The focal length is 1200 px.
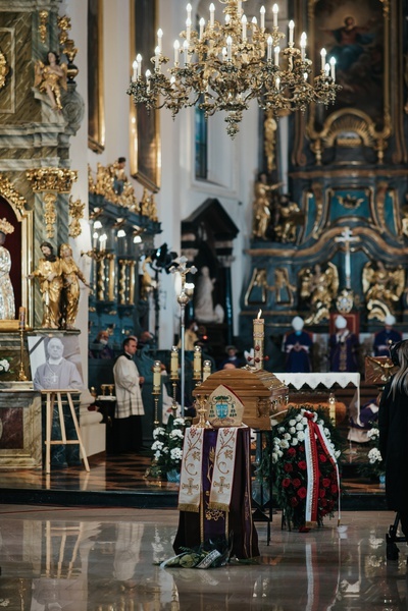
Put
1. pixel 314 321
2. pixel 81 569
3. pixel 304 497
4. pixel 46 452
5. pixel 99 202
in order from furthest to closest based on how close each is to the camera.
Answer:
pixel 314 321 → pixel 99 202 → pixel 46 452 → pixel 304 497 → pixel 81 569

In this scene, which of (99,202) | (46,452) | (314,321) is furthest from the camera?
(314,321)

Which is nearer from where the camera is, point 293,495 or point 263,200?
point 293,495

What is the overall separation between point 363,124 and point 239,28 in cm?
1711

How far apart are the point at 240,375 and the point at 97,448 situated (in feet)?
23.5

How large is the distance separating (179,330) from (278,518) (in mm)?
14850

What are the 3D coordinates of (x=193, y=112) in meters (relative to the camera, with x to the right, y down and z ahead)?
(-0.26, -4.65, 28.77)

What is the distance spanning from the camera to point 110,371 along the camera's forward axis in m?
19.1

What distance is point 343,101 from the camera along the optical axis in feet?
99.8

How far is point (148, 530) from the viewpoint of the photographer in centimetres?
1062

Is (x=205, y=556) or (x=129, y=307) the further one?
(x=129, y=307)

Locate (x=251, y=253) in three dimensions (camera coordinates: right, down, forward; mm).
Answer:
(1200, -1329, 30266)

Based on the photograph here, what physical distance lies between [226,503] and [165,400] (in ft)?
34.3

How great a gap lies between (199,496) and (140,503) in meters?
3.53

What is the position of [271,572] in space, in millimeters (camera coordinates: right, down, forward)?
(483, 1906, 8516)

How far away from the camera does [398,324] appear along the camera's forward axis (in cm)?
2944

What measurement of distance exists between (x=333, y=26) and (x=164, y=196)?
26.6ft

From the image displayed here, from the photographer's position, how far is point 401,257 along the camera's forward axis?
29.7 meters

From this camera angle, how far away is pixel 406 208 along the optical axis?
1183 inches

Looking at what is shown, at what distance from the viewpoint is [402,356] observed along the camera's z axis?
899 centimetres

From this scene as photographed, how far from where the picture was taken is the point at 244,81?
44.3 ft

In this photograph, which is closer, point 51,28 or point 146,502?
point 146,502

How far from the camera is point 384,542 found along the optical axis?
9.95 metres
